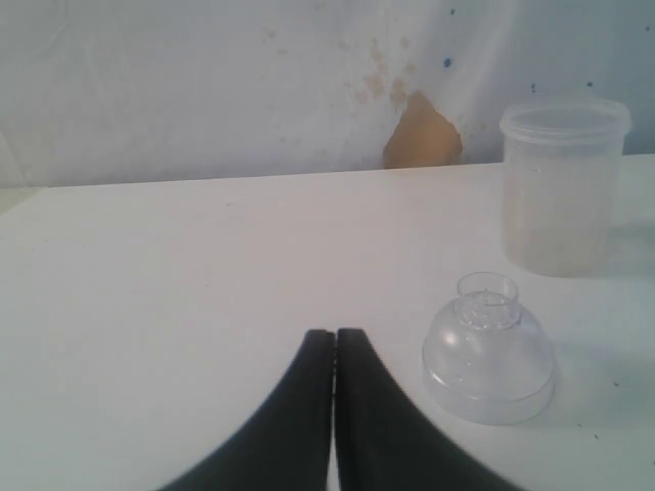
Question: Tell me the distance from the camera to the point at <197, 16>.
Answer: 635 mm

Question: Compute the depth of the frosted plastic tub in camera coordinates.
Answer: 417 mm

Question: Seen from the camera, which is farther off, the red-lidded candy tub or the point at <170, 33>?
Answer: No red-lidded candy tub in view, so I can't say.

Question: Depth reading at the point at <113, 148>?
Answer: 741 mm

